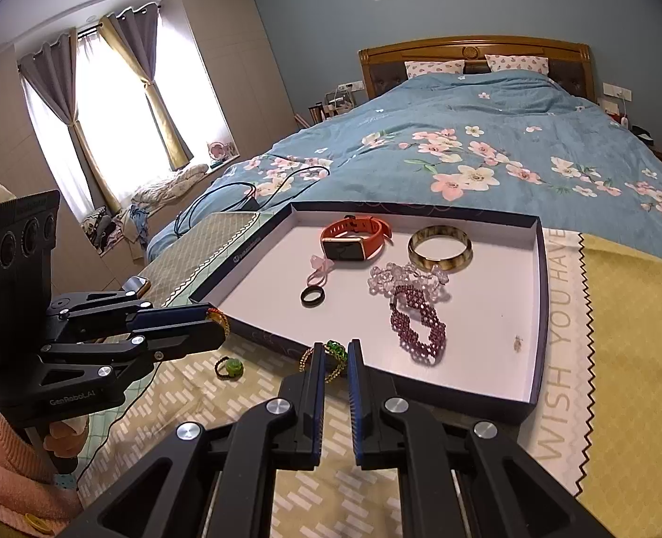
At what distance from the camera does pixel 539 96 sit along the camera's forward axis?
1.036 meters

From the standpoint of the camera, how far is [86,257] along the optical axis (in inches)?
56.16

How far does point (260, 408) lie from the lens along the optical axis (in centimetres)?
7.6

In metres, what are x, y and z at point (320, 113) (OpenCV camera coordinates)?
(-0.096, -1.355, 2.262)

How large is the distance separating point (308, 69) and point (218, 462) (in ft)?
9.734

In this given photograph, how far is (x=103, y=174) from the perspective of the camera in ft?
5.579

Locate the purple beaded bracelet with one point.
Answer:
[419, 325]

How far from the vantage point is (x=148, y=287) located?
1.240 ft

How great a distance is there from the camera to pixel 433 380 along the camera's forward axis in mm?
168

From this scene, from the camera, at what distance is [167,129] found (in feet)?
6.587

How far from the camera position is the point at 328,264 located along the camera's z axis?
285 millimetres

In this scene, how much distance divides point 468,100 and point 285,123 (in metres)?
2.023

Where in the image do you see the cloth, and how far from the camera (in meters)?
(562, 322), 0.163 meters

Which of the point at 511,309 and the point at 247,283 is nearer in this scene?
the point at 511,309

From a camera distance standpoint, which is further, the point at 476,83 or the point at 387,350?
the point at 476,83

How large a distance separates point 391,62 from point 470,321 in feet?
7.568

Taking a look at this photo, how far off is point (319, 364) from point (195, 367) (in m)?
0.184

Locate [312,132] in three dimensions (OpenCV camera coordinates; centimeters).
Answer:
(-8.9, -64.1, 125.0)
